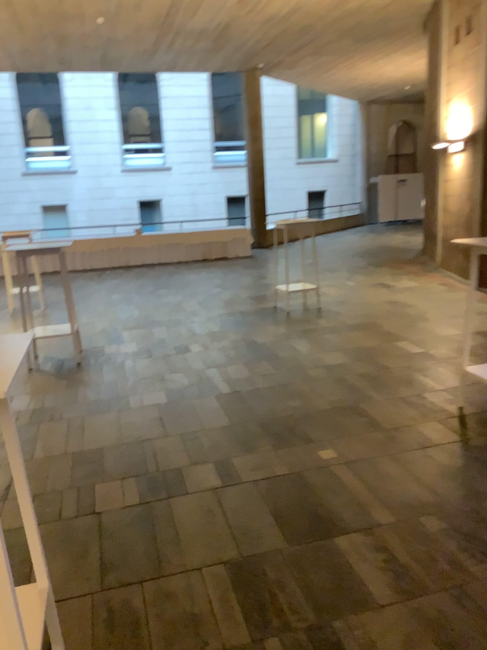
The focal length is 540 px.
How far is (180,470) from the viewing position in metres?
3.13

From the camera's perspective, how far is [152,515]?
2.69 m

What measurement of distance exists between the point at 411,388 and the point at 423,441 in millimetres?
879

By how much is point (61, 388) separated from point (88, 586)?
8.15 ft

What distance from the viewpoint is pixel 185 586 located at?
7.21 feet

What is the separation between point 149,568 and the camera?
7.58 ft

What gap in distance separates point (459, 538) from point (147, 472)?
1.68m

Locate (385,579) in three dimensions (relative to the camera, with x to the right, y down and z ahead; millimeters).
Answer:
(580, 1056, 2176)

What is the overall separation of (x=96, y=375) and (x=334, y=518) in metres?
2.79

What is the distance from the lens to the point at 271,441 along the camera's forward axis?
11.2 feet

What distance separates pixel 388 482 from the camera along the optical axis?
9.44 feet

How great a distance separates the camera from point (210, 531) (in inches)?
100

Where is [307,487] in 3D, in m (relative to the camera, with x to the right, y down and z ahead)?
(0.34, 0.91, 2.88)

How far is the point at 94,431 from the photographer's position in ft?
12.1

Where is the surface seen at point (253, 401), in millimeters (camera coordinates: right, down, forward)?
(85, 629, 4059)

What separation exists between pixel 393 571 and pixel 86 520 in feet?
4.79

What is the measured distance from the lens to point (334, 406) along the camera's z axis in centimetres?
390
